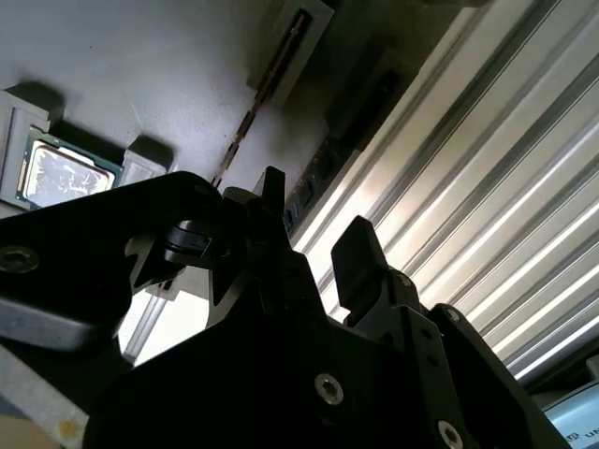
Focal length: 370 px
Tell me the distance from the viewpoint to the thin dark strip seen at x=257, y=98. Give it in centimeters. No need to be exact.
Roughly 15 cm

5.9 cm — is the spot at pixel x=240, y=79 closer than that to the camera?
No

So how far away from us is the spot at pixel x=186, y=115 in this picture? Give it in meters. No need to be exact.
Roughly 0.15 m

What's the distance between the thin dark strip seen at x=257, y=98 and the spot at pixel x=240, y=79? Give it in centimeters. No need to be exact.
Roughly 1 cm

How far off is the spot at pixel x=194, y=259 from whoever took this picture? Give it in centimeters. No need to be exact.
Roughly 10 cm

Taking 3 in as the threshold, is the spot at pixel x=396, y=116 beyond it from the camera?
Yes

